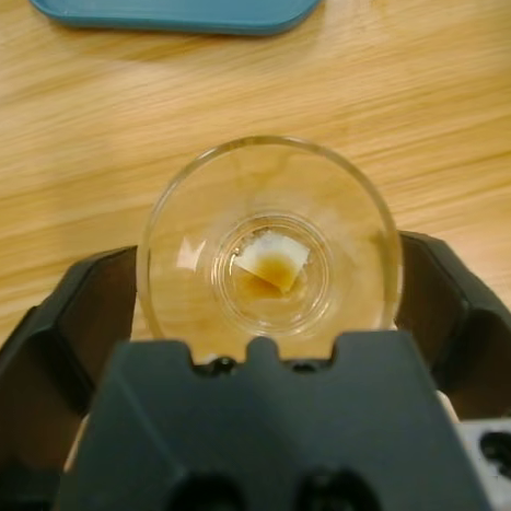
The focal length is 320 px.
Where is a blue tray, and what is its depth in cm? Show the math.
Pixel: (239, 10)
Opposite edges: (39, 10), (312, 10)
Size in the image = 312 − 39 = 273 px
Physical size ≈ 14.9 cm
Distance = focal length × physical size ÷ size in the image = 320 × 14.9 ÷ 273 = 17.5 cm
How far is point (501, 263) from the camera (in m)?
0.162
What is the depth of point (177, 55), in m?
0.177
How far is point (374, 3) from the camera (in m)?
0.171
